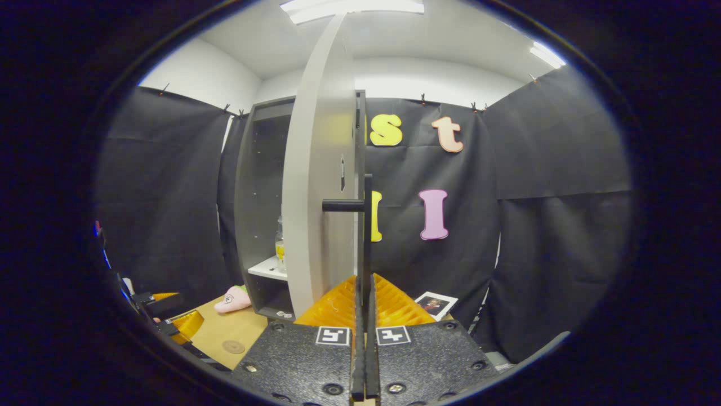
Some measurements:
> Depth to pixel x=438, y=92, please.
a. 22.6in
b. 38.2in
b
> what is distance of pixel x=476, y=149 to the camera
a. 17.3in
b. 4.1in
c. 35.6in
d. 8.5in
c
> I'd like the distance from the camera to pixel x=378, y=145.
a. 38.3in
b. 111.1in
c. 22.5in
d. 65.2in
a
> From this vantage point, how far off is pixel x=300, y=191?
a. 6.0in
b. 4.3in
b
